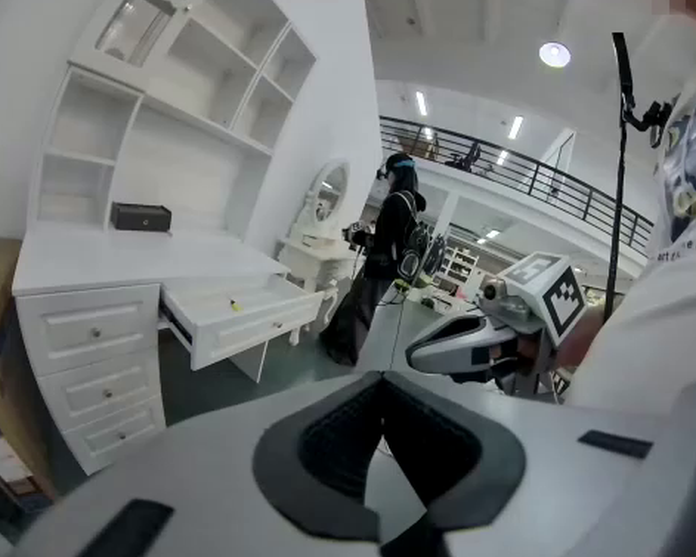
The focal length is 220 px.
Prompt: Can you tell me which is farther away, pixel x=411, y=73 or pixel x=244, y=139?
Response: pixel x=411, y=73

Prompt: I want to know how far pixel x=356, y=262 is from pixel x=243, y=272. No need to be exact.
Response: 1.4 meters

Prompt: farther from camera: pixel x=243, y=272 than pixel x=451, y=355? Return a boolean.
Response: true

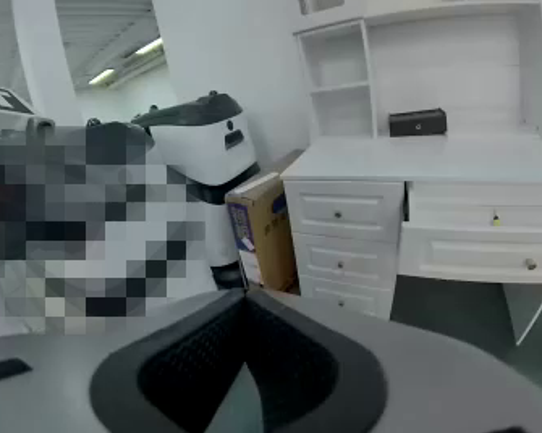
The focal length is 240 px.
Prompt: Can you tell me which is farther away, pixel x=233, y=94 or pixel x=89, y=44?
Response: pixel x=89, y=44

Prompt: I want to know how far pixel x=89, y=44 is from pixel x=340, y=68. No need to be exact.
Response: 4.4 meters

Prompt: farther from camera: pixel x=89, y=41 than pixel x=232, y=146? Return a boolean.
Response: true

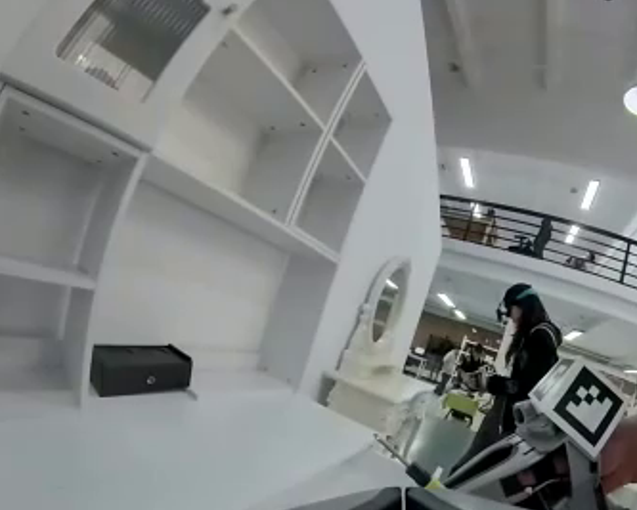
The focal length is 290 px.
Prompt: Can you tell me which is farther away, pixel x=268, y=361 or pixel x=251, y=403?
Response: pixel x=268, y=361

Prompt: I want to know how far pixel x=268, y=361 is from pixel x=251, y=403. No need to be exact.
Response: 0.3 meters

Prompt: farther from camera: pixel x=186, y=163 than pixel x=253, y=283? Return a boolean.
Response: false

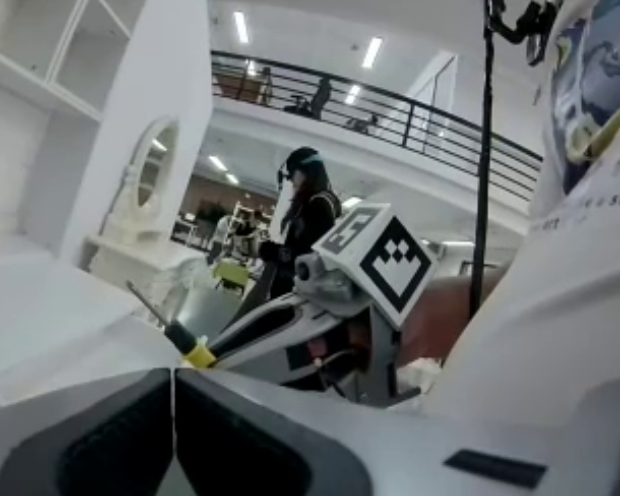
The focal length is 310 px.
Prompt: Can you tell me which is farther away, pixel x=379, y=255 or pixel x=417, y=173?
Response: pixel x=417, y=173

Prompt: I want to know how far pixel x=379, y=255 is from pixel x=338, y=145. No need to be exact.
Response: 4.3 meters

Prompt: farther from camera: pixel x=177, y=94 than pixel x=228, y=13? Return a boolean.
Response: false

